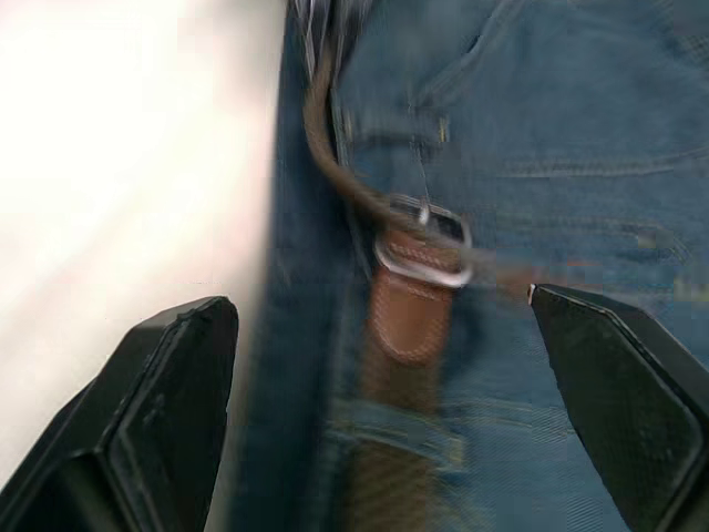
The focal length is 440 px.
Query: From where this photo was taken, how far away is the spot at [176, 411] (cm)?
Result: 6.7
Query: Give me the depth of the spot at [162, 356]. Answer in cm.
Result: 6.6
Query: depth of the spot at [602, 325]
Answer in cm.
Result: 7.4
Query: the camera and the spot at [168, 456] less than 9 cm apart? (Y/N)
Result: Y.
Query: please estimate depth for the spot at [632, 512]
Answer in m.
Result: 0.066
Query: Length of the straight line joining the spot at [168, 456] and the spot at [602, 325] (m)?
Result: 0.073
